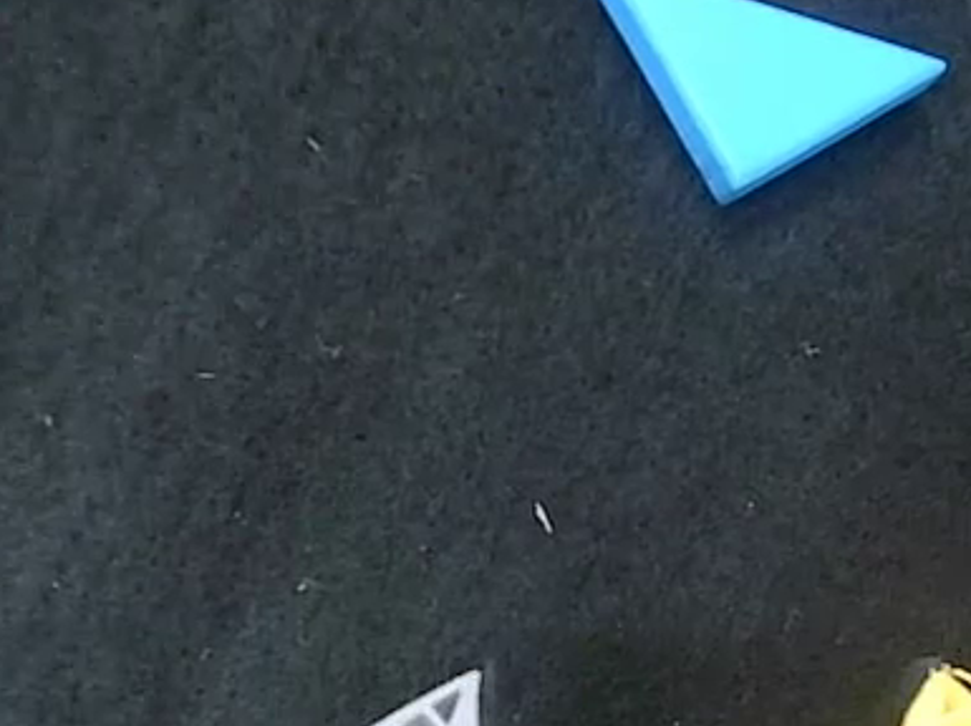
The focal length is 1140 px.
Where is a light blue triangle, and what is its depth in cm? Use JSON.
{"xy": [767, 92], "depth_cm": 14.6}
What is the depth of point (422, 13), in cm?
15.0
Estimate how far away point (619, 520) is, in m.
0.150
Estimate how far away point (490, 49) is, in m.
0.150
